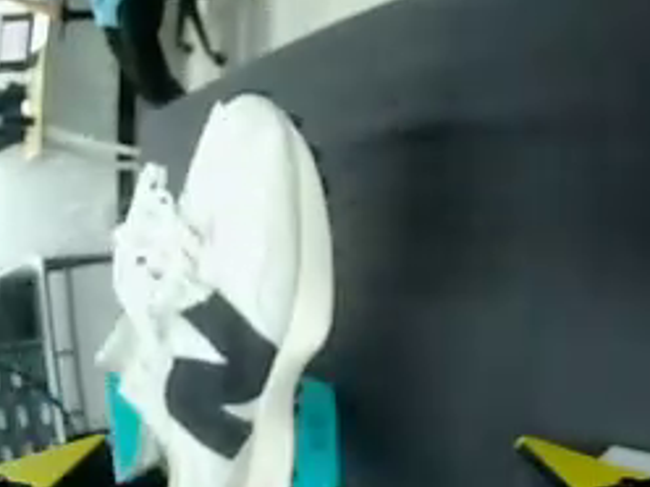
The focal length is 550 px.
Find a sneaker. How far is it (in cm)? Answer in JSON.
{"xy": [218, 270], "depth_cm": 30.0}
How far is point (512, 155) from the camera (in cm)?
40.3
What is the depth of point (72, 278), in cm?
308.6
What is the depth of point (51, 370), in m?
2.556
